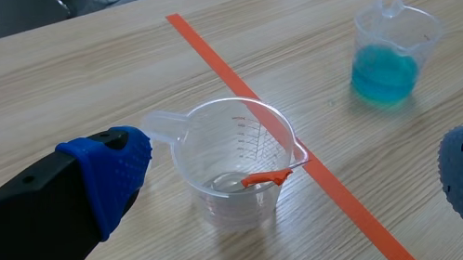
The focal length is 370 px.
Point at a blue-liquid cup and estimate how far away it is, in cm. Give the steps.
Position in the image: (398, 35)
Edge pixels: (362, 95), (408, 7)
Apparent size = √((408 − 362)² + (95 − 7)²) = 99 px
Physical size ≈ 11.7 cm
Depth = focal length × physical size / apparent size = 370 × 11.7 / 99 = 43.7 cm
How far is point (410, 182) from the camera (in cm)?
36.5
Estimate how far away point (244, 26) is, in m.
0.52
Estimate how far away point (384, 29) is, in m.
0.45
